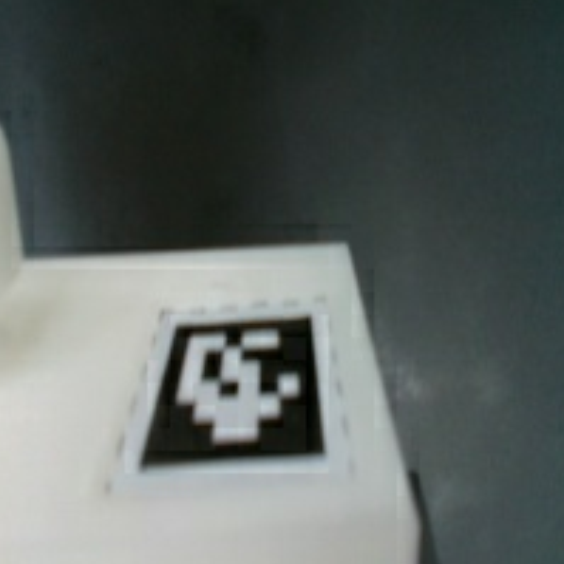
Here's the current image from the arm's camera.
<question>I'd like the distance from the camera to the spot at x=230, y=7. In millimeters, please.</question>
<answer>Approx. 128 mm.</answer>
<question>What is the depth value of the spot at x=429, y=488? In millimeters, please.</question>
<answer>Approx. 163 mm.</answer>
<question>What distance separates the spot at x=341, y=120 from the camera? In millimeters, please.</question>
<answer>Approx. 135 mm.</answer>
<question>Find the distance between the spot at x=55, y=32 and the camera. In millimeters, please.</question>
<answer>Approx. 129 mm.</answer>
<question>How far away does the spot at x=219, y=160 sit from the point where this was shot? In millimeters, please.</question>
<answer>Approx. 137 mm.</answer>
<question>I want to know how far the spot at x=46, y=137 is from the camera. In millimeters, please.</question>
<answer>Approx. 135 mm.</answer>
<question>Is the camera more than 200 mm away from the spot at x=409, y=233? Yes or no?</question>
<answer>No.</answer>
